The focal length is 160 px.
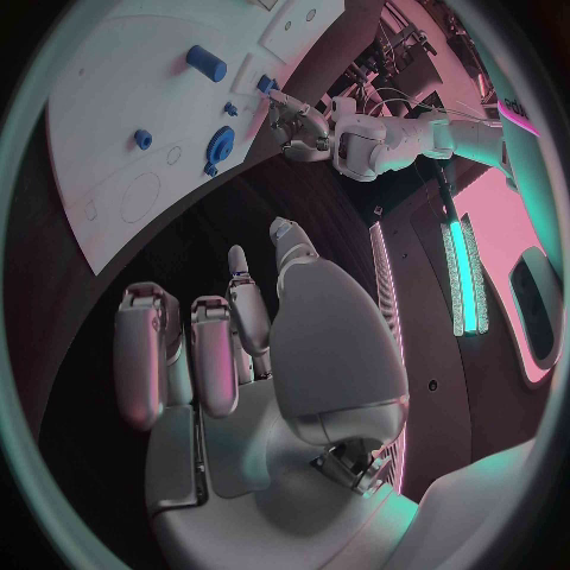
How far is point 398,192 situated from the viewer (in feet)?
6.796

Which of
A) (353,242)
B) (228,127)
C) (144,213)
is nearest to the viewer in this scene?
(144,213)

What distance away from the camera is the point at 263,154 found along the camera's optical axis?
509 millimetres

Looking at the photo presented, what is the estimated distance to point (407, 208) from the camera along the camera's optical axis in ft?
6.329

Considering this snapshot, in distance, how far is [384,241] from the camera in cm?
206.5

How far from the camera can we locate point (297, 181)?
4.504 ft

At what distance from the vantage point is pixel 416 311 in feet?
3.964

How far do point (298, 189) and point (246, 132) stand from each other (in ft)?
3.743

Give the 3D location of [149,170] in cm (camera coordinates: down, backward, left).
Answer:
(-10.9, -13.3, 15.7)

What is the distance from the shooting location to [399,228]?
1.917 meters

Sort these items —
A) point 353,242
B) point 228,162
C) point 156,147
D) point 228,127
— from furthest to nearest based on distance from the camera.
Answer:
1. point 353,242
2. point 228,162
3. point 228,127
4. point 156,147

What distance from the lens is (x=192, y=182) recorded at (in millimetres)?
246

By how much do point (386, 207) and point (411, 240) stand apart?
0.847 meters

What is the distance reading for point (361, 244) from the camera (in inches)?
78.97

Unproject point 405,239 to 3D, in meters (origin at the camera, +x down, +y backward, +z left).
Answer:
(-0.489, -1.732, -1.674)

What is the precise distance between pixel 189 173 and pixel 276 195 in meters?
0.866

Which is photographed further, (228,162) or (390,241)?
(390,241)

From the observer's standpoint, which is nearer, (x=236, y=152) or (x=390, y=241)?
(x=236, y=152)

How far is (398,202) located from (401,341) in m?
1.983

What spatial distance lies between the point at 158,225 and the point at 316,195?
1.598 meters

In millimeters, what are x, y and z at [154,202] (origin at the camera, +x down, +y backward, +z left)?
(-98, -181, 186)

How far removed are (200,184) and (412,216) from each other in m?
2.648

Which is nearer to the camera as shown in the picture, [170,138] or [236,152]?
[170,138]
